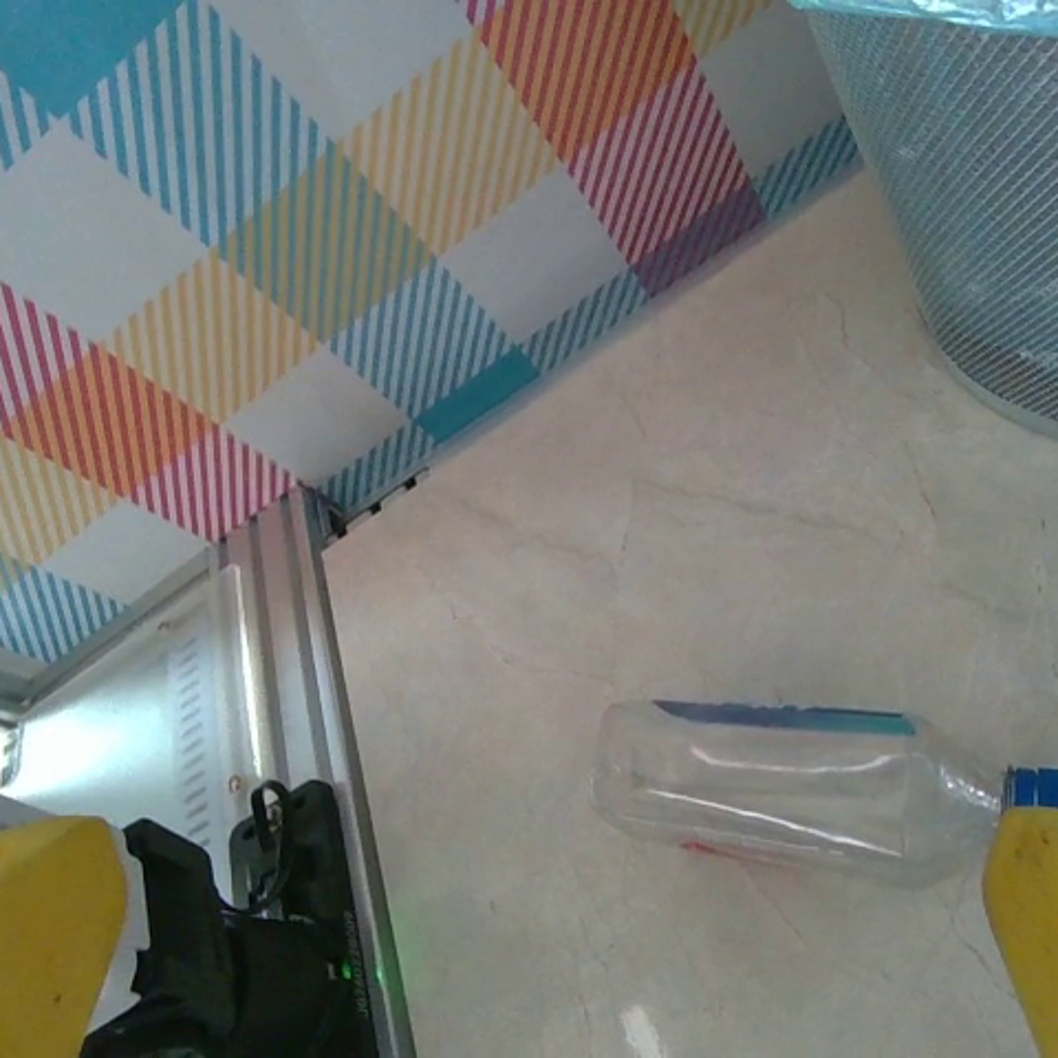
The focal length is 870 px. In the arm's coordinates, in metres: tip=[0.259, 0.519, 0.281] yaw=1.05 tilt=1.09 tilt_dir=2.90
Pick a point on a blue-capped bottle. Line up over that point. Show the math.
Blue-capped bottle: at (854, 792)
Spot straight below the gripper: (919, 1000)
Gap right in the picture ≈ -0.003 m
Gap up in the picture ≈ 0.062 m
Picture right, in the arm's axes = (cos(yaw), sin(yaw)) = (cos(1.05), sin(1.05)) = (0.498, 0.867)
Picture up, in the arm's axes = (-sin(yaw), cos(yaw)) = (-0.867, 0.498)
Move = gap right * picture right + gap up * picture up = -0.003 * (0.498, 0.867) + 0.062 * (-0.867, 0.498) = (-0.055, 0.028) m
Target = tip + move = (0.259, 0.519) + (-0.055, 0.028) = (0.204, 0.547) m
Length of the move = sqrt((-0.055)^2 + 0.028^2) = 0.062 m
Already lined up (within 0.02 m)? 0.062 >= 0.02, so no
